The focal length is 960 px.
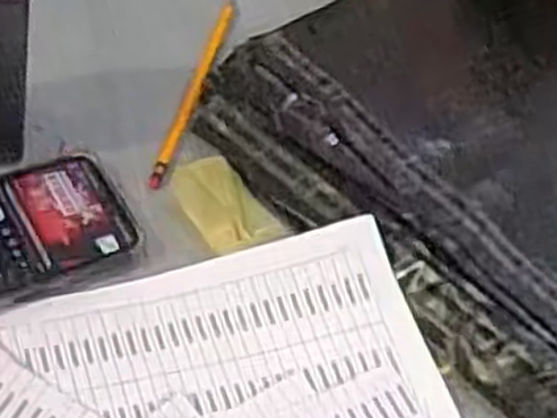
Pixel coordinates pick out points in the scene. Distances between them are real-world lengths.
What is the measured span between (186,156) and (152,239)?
65 mm

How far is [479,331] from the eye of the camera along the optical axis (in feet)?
1.745

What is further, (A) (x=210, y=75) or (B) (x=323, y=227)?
(A) (x=210, y=75)

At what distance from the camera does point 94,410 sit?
1.558 feet

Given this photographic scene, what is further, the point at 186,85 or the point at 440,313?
the point at 186,85

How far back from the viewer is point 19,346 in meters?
0.486

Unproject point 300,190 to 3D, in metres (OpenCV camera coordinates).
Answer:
(0.013, -0.011, 0.578)

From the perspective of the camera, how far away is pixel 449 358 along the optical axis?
20.97 inches

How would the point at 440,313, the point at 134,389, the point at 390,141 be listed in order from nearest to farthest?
the point at 134,389, the point at 440,313, the point at 390,141

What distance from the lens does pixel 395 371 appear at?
52.6 centimetres

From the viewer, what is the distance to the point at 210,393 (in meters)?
0.497

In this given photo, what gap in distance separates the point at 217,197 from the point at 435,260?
0.130 m

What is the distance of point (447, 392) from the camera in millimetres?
527

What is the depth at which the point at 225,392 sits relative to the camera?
0.501 m

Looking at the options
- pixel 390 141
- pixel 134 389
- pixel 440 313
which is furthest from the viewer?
pixel 390 141

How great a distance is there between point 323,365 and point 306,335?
0.78 inches

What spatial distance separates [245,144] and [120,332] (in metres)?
0.150

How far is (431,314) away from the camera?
0.542m

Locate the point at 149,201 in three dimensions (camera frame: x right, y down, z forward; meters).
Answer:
(-0.077, -0.005, 0.567)

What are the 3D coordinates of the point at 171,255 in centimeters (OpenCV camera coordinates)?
(-6.1, 2.6, 54.5)

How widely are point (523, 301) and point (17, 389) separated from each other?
0.895ft

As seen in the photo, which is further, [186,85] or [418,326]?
[186,85]

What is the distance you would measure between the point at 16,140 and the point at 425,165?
0.800ft
